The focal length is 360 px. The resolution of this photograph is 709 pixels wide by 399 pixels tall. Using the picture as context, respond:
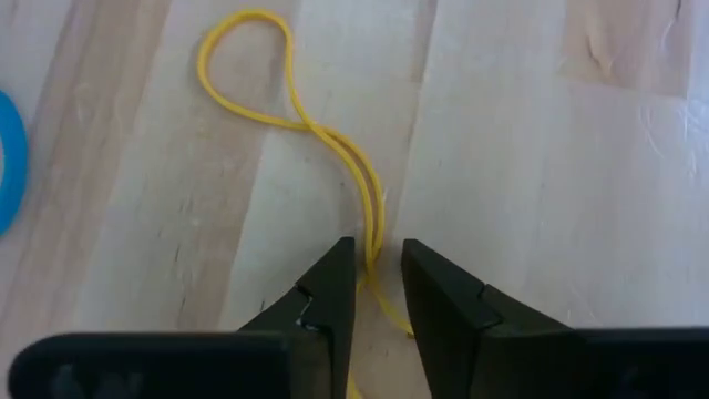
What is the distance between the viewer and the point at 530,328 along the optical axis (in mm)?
58

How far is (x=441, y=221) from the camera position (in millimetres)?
98

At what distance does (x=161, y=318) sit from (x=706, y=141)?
158 millimetres

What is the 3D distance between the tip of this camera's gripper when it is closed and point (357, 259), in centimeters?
1.6

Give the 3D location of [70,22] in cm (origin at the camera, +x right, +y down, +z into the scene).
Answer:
(-8.1, -5.0, 10.3)

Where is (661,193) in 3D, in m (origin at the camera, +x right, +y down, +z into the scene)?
(0.086, -0.001, 0.100)

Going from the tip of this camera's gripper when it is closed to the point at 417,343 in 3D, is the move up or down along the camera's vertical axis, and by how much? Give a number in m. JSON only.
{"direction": "down", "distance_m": 0.019}

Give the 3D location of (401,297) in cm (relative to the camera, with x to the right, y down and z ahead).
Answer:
(1.3, 2.7, 9.5)

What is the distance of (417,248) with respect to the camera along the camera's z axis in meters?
0.089

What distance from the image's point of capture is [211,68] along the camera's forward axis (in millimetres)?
102

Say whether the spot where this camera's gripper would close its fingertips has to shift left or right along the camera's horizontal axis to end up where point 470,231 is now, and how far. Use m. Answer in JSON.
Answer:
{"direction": "right", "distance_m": 0.021}

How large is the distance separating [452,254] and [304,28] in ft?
0.250

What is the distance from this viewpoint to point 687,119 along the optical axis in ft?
0.335

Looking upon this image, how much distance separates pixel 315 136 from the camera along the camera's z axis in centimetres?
10.0

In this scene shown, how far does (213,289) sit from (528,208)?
88 millimetres

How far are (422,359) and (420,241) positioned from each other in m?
0.030

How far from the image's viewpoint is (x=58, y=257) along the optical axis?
0.095 metres

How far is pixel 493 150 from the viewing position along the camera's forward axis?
0.329ft

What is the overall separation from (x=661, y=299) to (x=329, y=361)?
0.094 metres

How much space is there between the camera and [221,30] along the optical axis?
10.2 centimetres

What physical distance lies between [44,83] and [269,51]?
64 mm

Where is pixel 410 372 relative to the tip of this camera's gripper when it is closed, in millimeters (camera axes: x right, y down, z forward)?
(5, 27, -16)
